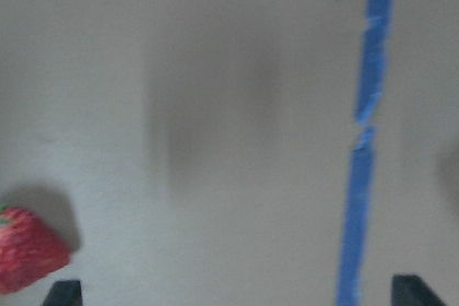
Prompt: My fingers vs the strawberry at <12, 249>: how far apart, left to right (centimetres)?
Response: left: 7.7

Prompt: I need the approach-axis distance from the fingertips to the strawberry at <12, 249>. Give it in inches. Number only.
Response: 0.8

